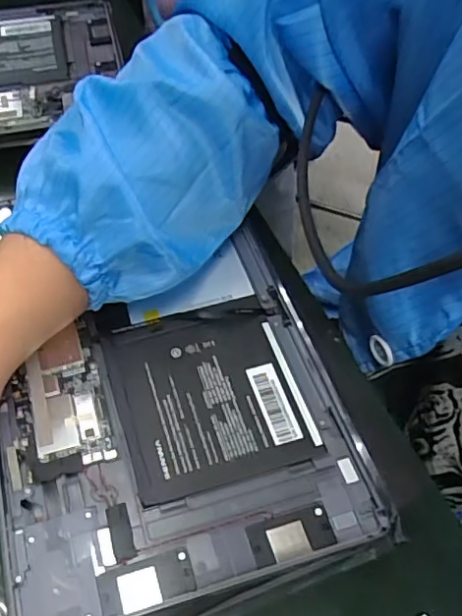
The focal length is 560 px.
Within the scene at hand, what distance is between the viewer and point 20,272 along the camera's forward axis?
24.5 cm

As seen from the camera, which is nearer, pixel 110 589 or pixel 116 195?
pixel 110 589

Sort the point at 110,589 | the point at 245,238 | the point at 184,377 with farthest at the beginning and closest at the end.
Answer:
1. the point at 245,238
2. the point at 184,377
3. the point at 110,589

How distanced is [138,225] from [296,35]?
0.399 feet

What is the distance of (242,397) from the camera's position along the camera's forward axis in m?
0.285

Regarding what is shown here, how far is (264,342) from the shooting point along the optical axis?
30.4cm

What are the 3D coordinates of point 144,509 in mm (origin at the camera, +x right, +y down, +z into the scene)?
(-40, 93, 251)

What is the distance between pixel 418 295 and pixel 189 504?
0.159 m

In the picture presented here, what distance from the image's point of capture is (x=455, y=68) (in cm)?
23.3

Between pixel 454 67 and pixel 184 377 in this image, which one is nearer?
pixel 454 67

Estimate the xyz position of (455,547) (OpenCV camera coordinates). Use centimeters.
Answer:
(11.5, 12.5, 29.7)

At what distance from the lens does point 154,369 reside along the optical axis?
0.292m

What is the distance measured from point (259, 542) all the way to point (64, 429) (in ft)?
0.352

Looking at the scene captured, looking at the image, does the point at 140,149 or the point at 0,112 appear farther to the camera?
the point at 0,112

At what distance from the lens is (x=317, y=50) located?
0.283 m

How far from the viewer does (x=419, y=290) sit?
0.302m

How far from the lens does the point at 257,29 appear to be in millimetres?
281

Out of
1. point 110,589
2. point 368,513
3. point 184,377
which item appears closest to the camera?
point 110,589

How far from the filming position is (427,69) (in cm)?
26.5

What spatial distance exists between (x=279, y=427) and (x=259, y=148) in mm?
150

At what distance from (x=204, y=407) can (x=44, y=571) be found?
105 mm

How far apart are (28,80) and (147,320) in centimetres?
26.8

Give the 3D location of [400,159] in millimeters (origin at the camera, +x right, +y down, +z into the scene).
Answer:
(77, -68, 271)
